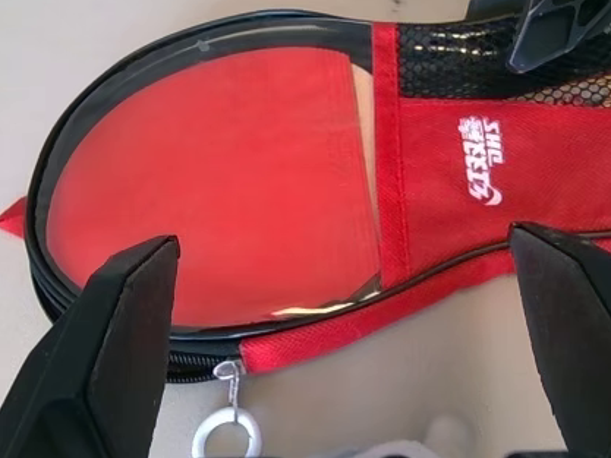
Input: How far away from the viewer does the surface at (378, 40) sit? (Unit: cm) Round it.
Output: approximately 27 centimeters
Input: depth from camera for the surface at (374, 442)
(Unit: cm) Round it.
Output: approximately 20 centimeters
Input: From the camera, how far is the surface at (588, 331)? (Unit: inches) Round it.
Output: approximately 4 inches
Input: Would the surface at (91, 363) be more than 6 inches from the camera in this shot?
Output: no
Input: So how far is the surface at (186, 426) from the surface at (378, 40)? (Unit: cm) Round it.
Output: approximately 19 centimeters
